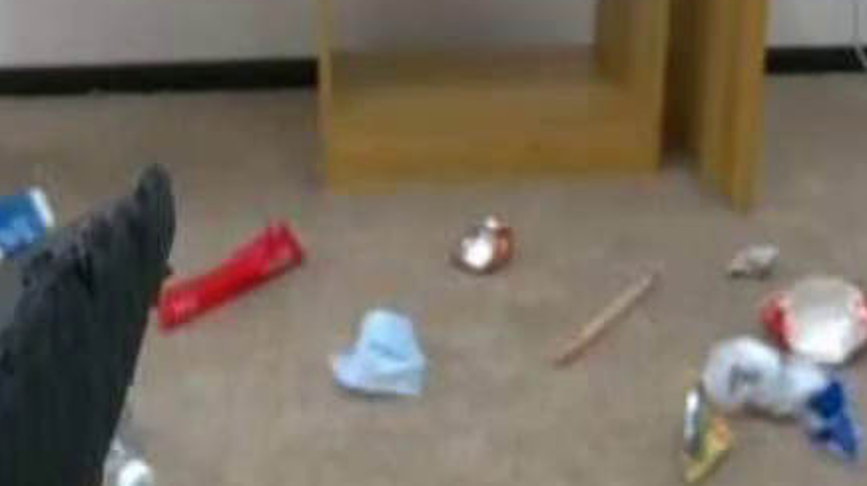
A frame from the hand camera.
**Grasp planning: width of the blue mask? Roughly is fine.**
The real-world width of the blue mask is close to 10 centimetres.

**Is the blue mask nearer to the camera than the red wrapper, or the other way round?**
Of the red wrapper and the blue mask, the shallower in depth is the blue mask.

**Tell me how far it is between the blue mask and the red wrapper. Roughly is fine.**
The real-world distance between the blue mask and the red wrapper is approximately 29 centimetres.

